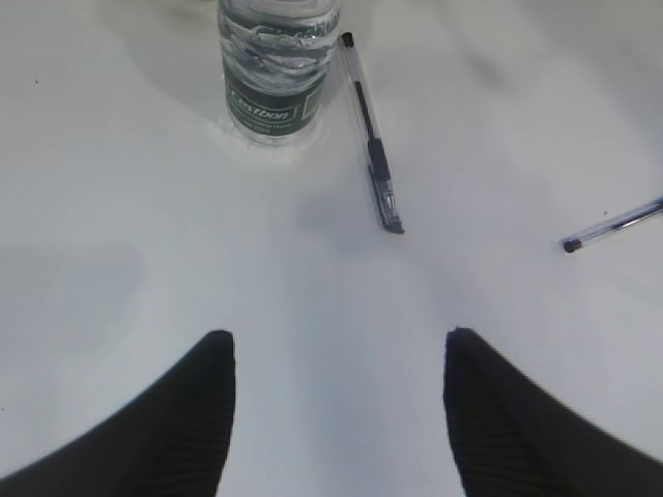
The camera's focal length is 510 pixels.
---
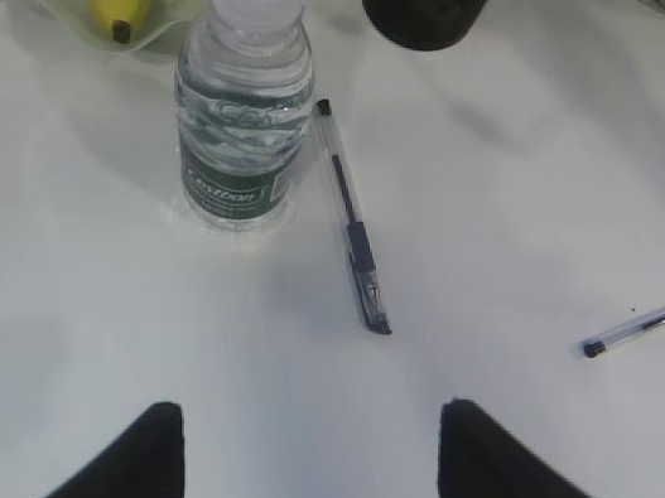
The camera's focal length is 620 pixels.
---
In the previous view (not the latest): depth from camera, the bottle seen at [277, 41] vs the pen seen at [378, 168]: closer
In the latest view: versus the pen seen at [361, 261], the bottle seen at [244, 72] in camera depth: closer
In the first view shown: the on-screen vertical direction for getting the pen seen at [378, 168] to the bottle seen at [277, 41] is up
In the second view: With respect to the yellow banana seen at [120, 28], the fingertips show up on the right side of the frame.
